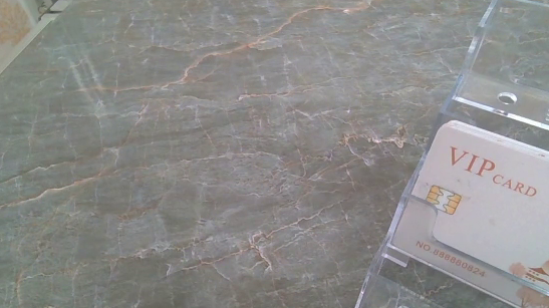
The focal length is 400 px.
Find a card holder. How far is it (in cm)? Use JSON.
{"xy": [402, 300], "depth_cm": 17.6}
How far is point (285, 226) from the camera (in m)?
0.20
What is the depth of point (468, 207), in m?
0.14
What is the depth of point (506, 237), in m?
0.14
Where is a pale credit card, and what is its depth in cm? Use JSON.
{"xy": [516, 205], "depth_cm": 13.6}
